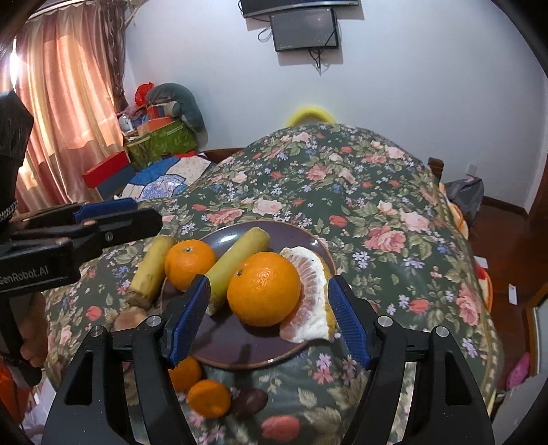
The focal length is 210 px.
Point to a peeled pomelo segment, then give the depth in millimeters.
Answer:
(308,308), 168 millimeters

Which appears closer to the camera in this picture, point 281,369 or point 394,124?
point 281,369

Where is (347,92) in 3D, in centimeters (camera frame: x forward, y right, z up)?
(106.5, 50.4, 84.9)

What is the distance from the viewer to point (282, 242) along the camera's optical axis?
259 mm

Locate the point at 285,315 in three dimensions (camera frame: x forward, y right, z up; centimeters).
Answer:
(16.2, 1.5, -7.1)

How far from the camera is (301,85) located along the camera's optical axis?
3.741 ft

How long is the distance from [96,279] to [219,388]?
261 mm

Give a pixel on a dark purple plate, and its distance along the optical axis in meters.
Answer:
(239,352), 0.163 meters

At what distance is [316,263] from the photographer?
7.81 inches

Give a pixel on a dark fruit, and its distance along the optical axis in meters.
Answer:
[250,400], 0.122 meters

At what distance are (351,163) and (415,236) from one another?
9.98 inches

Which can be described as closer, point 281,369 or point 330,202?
point 281,369

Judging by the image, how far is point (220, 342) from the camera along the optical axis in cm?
17.7

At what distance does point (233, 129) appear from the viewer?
1.531m

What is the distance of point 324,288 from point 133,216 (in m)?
0.156

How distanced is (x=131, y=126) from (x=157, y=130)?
42.1cm

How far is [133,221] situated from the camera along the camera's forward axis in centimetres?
10.6

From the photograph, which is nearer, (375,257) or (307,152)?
(375,257)

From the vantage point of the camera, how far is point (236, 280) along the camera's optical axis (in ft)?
0.563

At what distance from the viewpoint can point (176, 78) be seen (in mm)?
1336
